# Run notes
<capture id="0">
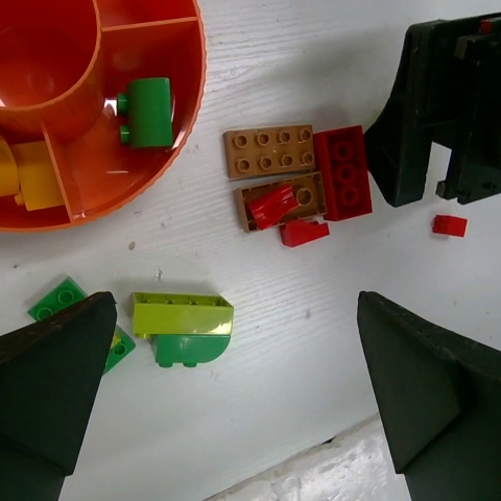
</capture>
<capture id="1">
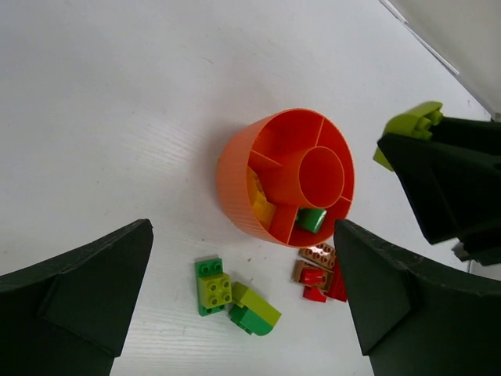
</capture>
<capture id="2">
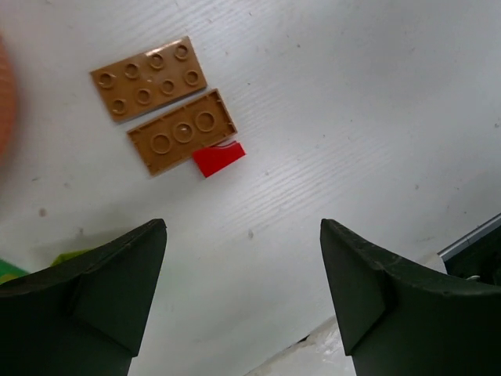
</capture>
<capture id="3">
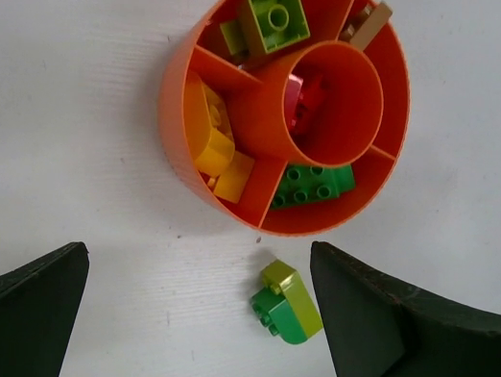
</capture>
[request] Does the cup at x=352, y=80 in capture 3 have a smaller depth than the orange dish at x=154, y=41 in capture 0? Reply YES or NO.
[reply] NO
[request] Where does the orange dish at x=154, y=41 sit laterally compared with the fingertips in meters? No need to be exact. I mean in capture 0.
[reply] left by 0.04 m
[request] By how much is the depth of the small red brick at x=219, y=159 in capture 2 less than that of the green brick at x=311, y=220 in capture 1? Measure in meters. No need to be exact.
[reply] 0.15 m
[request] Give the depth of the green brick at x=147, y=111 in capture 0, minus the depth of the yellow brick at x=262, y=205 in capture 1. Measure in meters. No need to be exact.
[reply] -0.14 m
